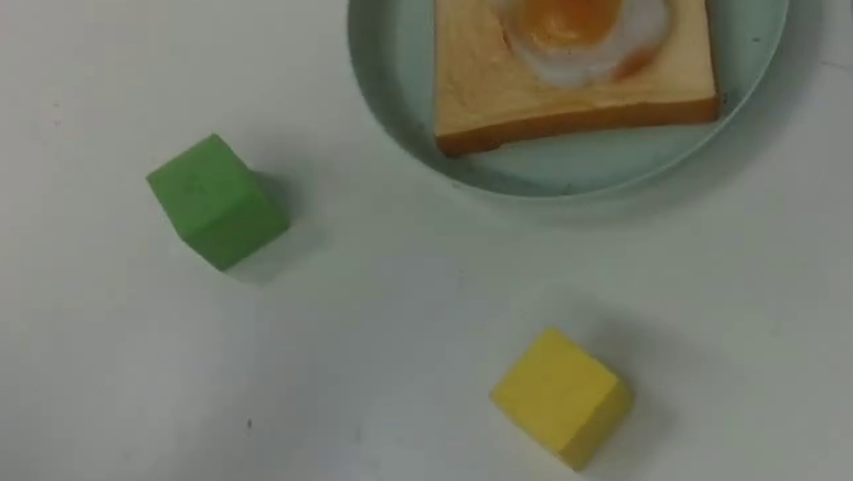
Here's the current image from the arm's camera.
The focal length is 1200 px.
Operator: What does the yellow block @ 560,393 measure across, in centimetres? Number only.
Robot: 4.4
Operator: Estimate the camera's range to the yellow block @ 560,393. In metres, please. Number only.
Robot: 0.434
